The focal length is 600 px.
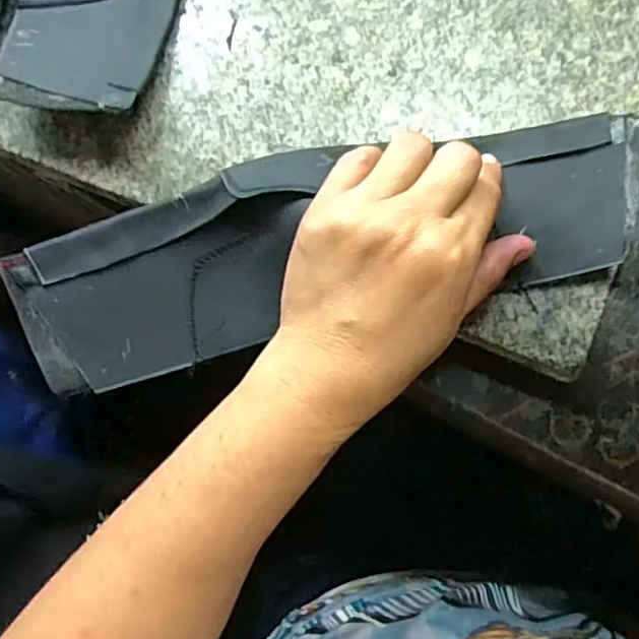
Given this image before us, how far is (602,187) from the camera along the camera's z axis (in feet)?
0.957

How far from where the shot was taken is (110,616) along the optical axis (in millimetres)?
243

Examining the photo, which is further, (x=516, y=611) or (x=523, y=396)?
(x=516, y=611)

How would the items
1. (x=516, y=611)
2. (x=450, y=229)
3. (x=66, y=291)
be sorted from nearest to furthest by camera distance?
(x=450, y=229) < (x=66, y=291) < (x=516, y=611)

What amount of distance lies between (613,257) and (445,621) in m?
0.223

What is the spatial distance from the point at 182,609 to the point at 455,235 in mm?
189

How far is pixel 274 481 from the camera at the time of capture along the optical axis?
9.84 inches

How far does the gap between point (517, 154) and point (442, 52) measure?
0.241ft

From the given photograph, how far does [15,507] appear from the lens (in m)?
0.373

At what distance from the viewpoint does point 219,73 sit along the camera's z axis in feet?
1.056

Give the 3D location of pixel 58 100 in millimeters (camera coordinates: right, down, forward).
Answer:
(-129, -108, 297)

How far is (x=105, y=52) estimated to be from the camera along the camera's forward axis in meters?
0.313

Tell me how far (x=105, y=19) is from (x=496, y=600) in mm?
404

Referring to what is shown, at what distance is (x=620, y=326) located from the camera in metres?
0.303

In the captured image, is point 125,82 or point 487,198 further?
point 125,82

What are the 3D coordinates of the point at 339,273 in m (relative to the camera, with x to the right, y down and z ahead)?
(0.009, -0.019, 0.249)

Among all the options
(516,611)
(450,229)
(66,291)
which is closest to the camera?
(450,229)

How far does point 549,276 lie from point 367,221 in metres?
0.103

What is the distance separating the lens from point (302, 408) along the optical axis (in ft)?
0.813

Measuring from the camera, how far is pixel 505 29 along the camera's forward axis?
32.1cm

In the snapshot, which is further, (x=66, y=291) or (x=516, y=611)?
(x=516, y=611)

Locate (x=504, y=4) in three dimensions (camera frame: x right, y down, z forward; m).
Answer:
(0.101, -0.172, 0.325)

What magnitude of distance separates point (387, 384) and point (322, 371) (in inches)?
1.13
